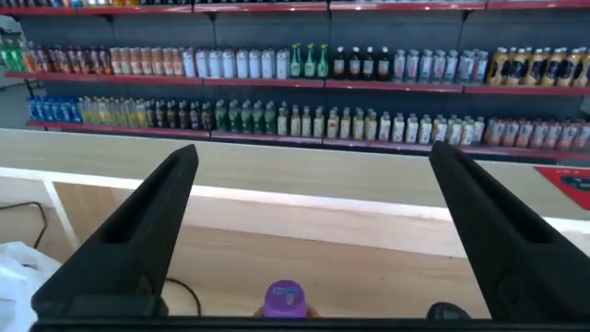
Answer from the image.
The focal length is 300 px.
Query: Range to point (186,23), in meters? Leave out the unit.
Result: 2.09
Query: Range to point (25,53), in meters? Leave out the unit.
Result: 1.99
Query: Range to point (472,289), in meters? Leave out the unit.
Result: 0.44
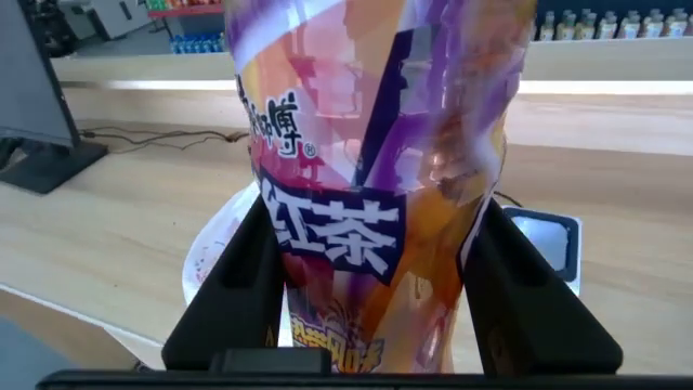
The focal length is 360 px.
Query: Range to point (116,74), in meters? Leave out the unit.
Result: 0.78
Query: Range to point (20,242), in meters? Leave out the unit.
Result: 0.66
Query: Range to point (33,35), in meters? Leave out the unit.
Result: 0.61
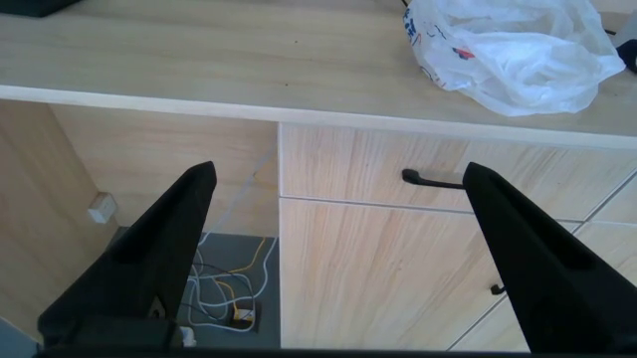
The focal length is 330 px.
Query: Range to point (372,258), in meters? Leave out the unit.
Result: 0.57
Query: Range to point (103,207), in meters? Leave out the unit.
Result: 1.19
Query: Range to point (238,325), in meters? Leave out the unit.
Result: 1.11
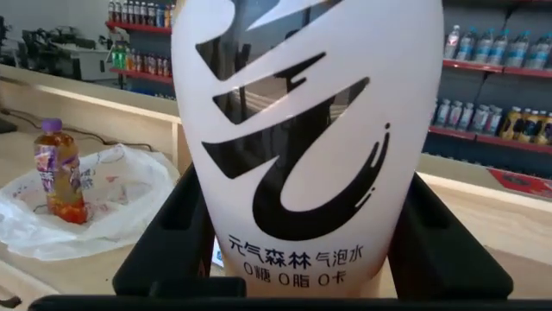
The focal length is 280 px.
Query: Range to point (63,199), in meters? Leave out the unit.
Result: 0.52
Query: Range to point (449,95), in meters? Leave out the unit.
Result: 2.04
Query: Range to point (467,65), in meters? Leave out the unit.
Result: 1.88
